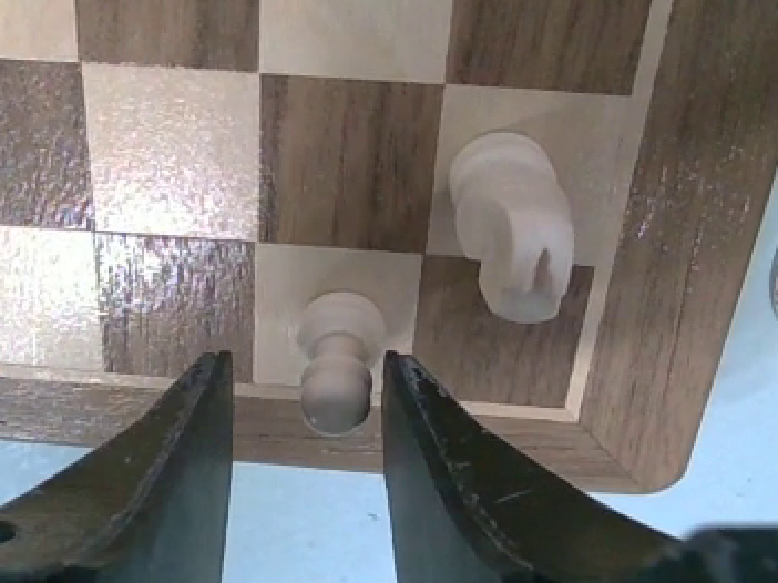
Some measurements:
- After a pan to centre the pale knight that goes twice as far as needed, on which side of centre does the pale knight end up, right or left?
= left
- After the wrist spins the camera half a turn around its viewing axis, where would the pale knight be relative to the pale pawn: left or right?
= left
